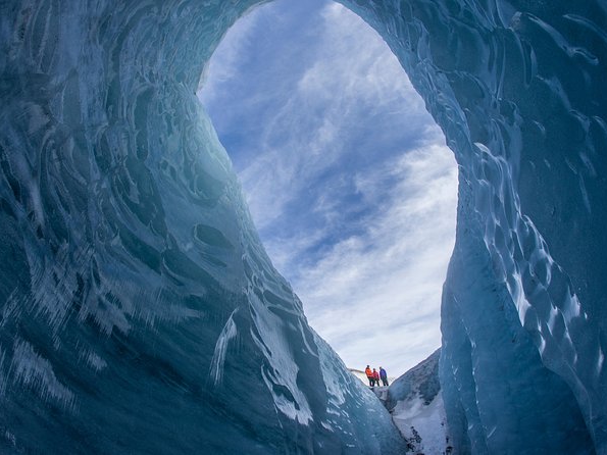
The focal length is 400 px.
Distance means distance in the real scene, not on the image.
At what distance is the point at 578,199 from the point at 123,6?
601 cm

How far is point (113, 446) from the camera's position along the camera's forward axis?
15.5ft

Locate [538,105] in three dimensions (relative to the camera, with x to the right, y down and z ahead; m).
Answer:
(2.12, -1.10, 3.73)

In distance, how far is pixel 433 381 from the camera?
42.4ft

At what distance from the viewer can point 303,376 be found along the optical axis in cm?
863

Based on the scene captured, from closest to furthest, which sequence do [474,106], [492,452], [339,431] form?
[474,106]
[492,452]
[339,431]

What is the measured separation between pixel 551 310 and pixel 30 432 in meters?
5.28

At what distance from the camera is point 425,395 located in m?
12.7

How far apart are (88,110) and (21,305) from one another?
249 cm

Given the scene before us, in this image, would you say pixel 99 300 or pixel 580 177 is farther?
pixel 99 300

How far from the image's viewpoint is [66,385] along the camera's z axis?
4.26 m

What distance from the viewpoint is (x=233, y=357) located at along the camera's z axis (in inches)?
274

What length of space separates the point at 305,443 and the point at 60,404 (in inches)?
178

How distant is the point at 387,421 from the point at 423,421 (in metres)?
1.09

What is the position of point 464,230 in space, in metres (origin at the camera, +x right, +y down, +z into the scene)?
(3.36, 0.05, 8.60)

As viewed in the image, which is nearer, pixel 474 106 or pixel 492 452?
pixel 474 106

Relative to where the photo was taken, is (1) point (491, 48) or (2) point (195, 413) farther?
(2) point (195, 413)

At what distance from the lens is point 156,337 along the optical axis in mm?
5813

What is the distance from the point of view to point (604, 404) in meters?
3.51

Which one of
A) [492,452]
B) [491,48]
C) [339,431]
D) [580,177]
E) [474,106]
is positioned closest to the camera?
[580,177]

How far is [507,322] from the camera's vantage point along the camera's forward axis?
725 centimetres

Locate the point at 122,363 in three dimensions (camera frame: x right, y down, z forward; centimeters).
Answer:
(-236, 178, 520)

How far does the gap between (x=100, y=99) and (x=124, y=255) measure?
2.15 metres
